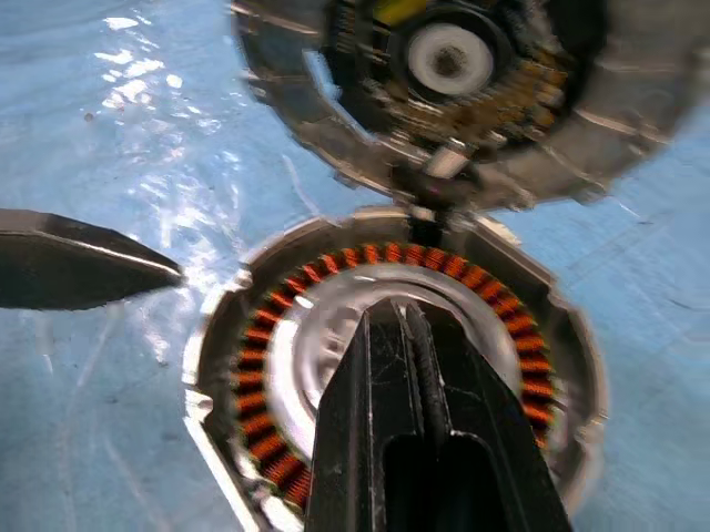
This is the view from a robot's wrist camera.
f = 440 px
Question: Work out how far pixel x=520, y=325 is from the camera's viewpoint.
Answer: 4.2 inches

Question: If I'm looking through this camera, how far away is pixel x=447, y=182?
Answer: 4.4 inches

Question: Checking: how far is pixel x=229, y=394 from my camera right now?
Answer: 4.1 inches

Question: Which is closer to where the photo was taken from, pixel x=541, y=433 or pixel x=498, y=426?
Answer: Pixel x=498, y=426

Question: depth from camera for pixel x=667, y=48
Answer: 2.9 inches

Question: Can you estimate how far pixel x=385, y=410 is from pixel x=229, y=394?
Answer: 2.2 inches

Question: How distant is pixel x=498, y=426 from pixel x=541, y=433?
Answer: 1.8 inches

